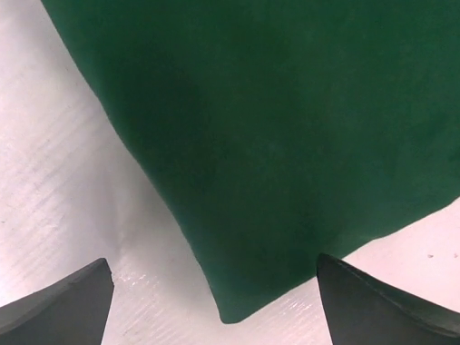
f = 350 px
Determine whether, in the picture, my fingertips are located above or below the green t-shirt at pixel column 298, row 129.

below

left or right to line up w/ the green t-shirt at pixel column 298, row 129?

right

